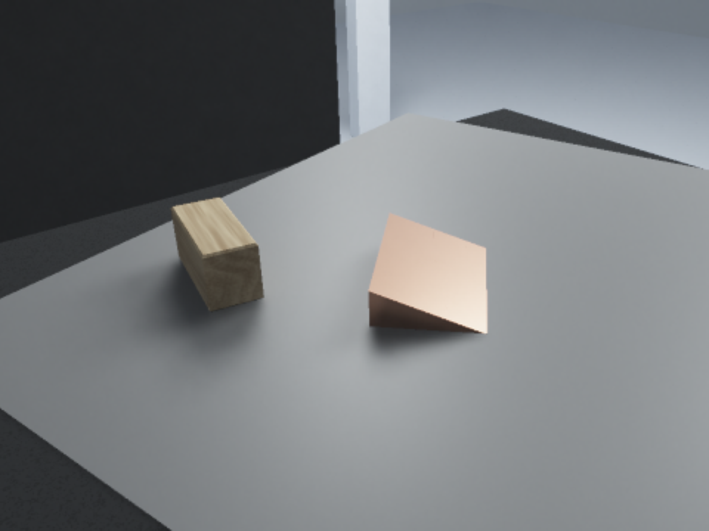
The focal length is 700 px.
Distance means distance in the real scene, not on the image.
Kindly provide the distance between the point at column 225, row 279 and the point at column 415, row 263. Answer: around 101 millimetres
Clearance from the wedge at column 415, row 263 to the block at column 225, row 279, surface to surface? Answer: around 59 millimetres
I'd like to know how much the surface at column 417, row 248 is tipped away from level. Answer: around 20 degrees
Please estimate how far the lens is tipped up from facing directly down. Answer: around 61 degrees
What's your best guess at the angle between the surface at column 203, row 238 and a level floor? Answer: around 1 degree
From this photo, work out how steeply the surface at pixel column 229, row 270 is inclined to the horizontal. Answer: around 90 degrees
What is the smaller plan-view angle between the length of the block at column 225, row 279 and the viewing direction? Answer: around 25 degrees
